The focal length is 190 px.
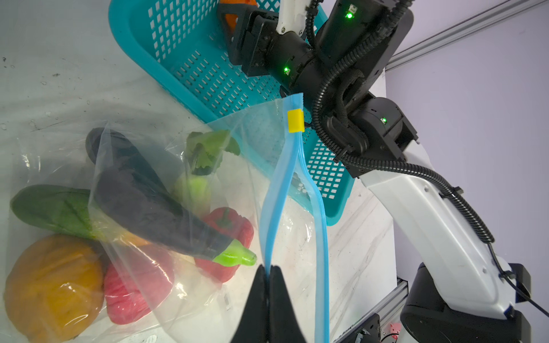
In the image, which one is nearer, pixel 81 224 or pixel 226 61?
pixel 81 224

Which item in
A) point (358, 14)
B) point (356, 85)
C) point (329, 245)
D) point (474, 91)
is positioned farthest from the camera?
point (474, 91)

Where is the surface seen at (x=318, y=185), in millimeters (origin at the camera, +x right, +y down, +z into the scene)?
(92, 30, 358)

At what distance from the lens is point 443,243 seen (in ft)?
0.612

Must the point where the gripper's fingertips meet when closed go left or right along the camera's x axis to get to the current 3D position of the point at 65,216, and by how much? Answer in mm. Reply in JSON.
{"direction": "left", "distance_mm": 194}

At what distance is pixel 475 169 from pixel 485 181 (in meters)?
0.035

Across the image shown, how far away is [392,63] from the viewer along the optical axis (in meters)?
0.669

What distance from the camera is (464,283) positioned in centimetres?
18.6

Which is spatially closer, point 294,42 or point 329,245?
point 294,42

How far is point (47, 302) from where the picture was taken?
16.1cm

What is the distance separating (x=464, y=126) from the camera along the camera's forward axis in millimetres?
546

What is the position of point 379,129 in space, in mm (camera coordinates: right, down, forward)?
(107, -35, 186)

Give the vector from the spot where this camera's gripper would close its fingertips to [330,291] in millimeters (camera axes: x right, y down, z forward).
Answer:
(142, 213, 350)

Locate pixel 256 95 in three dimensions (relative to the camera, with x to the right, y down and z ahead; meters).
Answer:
(-0.024, -0.123, 0.347)

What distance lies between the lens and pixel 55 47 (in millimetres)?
207

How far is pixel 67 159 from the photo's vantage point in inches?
8.19

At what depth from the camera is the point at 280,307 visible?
0.068 metres

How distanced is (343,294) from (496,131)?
21.86 inches

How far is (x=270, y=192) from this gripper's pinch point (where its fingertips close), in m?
0.041

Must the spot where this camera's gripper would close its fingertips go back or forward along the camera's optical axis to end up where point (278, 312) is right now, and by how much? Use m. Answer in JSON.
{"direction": "back", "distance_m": 0.028}

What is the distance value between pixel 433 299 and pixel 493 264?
7.4 cm

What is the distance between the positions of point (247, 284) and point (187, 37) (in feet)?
1.215

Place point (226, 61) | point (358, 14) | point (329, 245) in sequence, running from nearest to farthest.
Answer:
point (358, 14), point (226, 61), point (329, 245)

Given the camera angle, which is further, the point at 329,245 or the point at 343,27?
the point at 329,245

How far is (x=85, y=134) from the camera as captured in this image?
0.218 meters

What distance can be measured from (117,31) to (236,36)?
4.84 inches
